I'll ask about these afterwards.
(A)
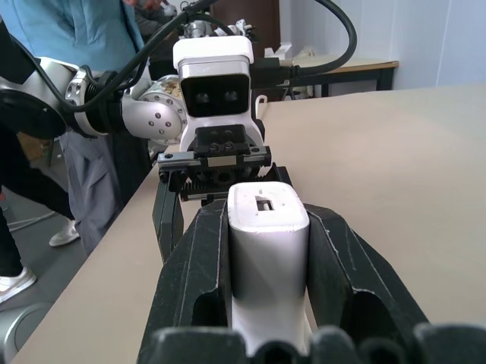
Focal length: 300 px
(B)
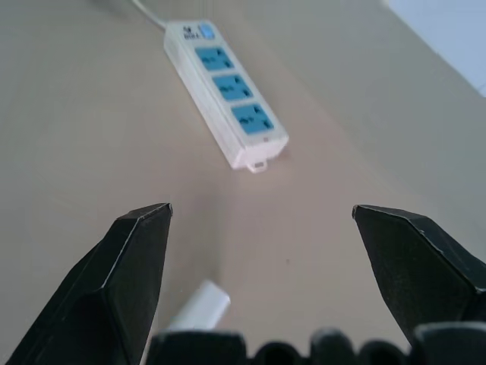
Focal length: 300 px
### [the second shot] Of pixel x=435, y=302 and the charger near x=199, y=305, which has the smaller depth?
pixel x=435, y=302

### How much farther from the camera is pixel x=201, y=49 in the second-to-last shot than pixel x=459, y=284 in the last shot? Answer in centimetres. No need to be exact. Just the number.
11

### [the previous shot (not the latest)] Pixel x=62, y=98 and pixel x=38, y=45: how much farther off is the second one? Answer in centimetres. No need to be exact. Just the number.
53

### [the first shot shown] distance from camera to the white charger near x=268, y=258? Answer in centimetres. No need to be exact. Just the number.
8

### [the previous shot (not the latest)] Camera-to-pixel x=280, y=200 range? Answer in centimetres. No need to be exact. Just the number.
9

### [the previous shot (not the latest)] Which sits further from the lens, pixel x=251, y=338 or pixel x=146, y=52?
pixel x=146, y=52

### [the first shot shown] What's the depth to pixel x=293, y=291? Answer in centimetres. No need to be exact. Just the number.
8

